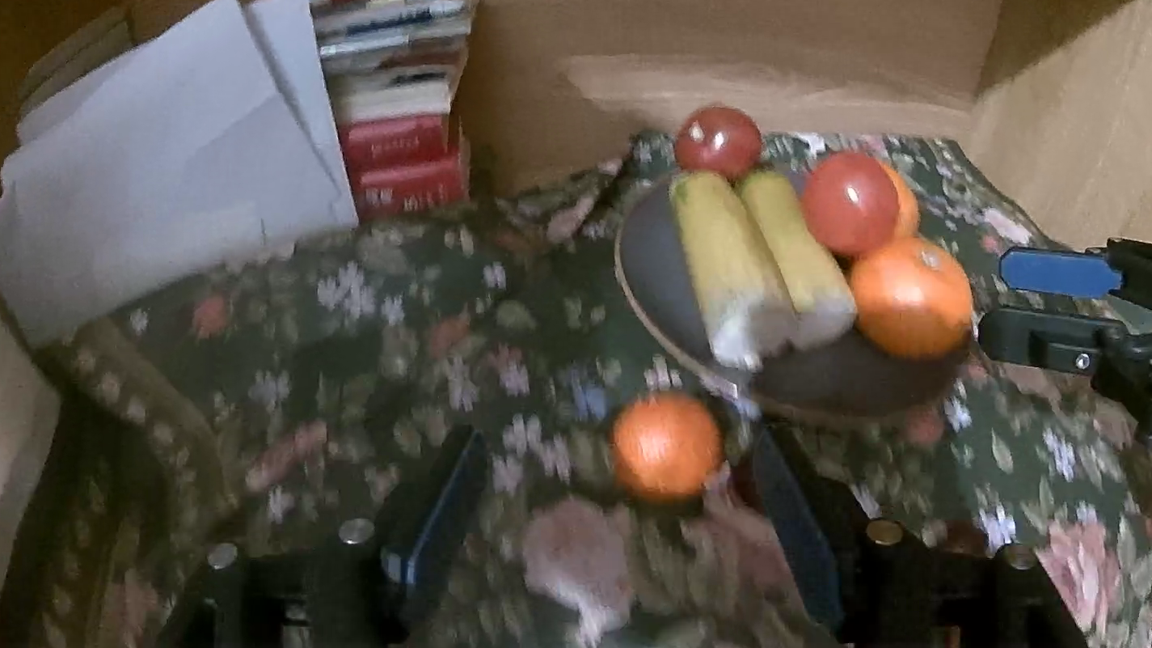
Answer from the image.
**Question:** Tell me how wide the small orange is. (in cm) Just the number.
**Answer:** 3.7

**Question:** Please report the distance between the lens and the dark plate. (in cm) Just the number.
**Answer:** 23.6

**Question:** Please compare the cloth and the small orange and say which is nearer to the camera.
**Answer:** small orange

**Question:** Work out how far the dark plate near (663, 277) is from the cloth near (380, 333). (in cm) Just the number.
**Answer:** 13.5

